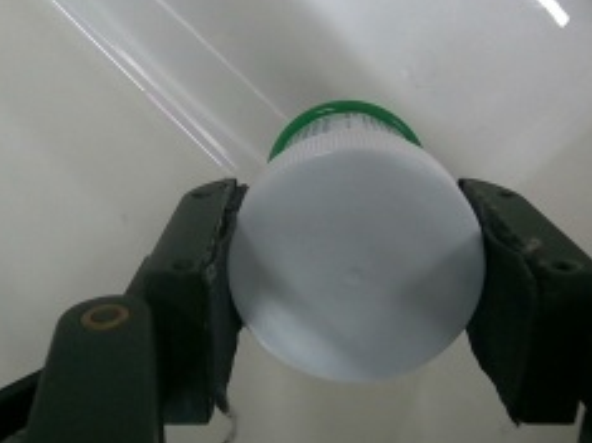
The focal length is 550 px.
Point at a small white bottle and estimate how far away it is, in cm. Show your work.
Location: (353, 263)
Edge pixels: (252, 189), (471, 314)
Size in the image = √((471 - 252)² + (314 - 189)²) = 252 px
True size ≈ 4.0 cm
Distance from the camera = focal length · true size / size in the image = 550 · 4.0 / 252 = 8.7 cm
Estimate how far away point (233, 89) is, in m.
0.19
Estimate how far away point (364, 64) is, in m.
0.18
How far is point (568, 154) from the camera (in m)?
0.18
